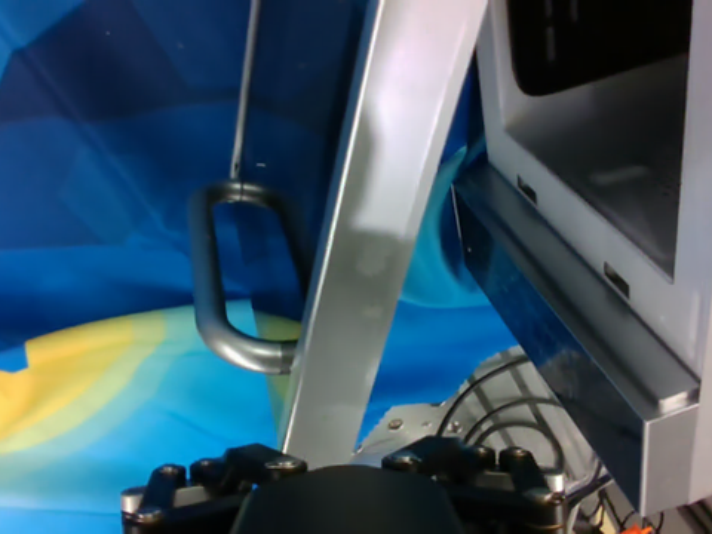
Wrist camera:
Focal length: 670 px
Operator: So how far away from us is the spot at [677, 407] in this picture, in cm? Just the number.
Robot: 29.4
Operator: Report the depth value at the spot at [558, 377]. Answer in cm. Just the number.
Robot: 39.1
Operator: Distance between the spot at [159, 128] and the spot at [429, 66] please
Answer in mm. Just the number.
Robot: 282
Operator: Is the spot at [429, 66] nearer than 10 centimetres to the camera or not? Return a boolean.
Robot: False
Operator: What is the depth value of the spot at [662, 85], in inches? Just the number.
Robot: 16.8
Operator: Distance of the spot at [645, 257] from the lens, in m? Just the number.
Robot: 0.309
